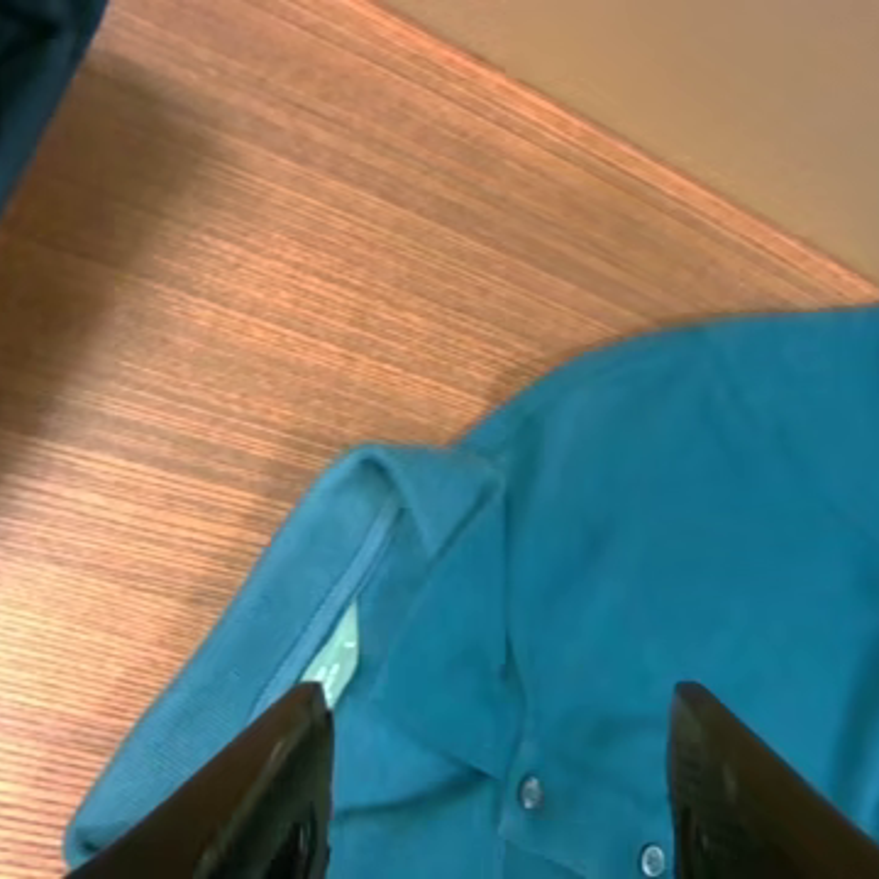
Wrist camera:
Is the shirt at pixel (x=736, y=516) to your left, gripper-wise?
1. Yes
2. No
2
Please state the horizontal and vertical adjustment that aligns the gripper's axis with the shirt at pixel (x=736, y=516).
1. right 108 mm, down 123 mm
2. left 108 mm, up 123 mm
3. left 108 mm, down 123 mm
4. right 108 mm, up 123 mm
1
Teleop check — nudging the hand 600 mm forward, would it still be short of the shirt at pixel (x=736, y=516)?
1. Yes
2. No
2
